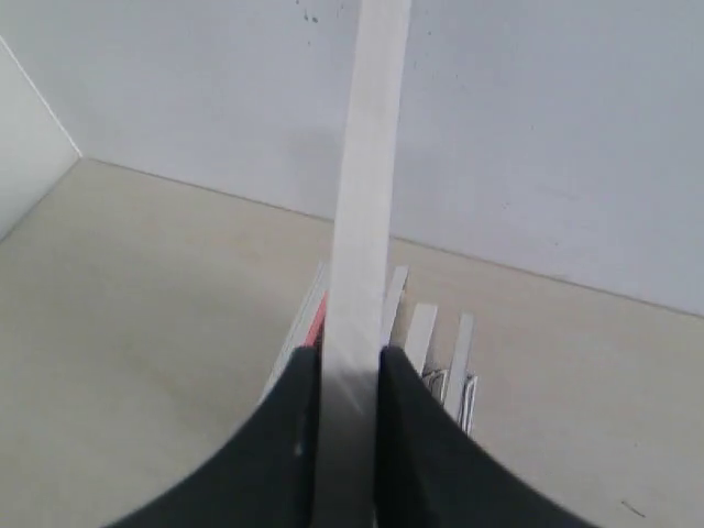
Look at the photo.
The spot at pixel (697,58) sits 0.395 metres from the camera.
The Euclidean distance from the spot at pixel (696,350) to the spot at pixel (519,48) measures 0.401 metres.
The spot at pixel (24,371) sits 0.711 metres from the camera.
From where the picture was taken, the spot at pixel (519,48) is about 0.446 metres away.
